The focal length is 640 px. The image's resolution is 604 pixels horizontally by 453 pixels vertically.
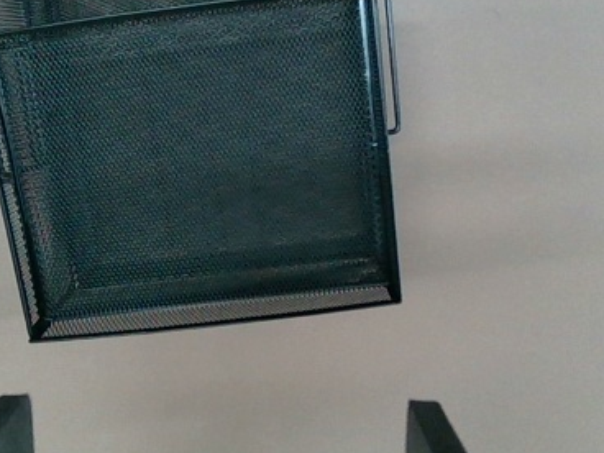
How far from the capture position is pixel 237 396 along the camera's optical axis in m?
0.59

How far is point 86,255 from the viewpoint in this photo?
0.53 meters

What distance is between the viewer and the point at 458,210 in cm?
55.8

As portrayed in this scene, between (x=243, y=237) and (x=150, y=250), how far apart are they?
0.08 meters

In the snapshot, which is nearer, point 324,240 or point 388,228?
point 388,228

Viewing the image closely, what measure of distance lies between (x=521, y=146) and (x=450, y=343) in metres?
0.19

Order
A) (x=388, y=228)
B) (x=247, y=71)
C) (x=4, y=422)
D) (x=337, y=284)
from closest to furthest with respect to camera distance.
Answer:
1. (x=4, y=422)
2. (x=388, y=228)
3. (x=337, y=284)
4. (x=247, y=71)

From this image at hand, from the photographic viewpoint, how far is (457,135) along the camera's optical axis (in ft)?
1.77

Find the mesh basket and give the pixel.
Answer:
[191,138]

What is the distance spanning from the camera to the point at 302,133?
534 mm

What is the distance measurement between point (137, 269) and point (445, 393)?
11.89 inches

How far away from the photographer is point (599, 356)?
0.60 metres

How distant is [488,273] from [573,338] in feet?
0.34

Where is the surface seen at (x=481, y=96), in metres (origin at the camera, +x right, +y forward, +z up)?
(0.150, 0.534, 0.110)

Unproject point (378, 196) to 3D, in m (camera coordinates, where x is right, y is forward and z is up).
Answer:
(0.050, 0.425, 0.021)

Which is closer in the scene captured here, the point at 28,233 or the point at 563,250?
the point at 28,233

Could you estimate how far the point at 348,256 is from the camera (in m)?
0.51

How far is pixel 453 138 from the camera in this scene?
0.54 metres
